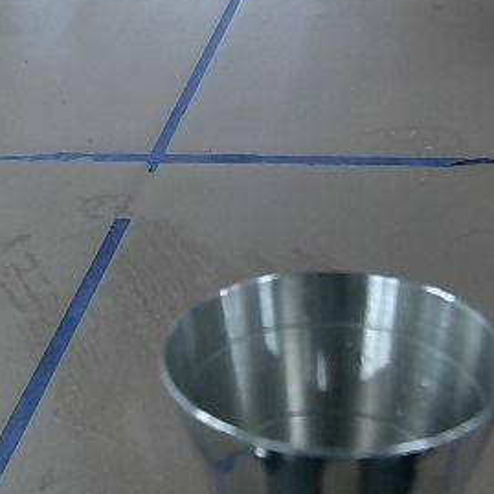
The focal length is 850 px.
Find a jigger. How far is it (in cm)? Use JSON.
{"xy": [318, 485], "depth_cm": 18.4}
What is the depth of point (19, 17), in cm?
84.7
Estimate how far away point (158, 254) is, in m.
0.510
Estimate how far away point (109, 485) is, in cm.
37.6
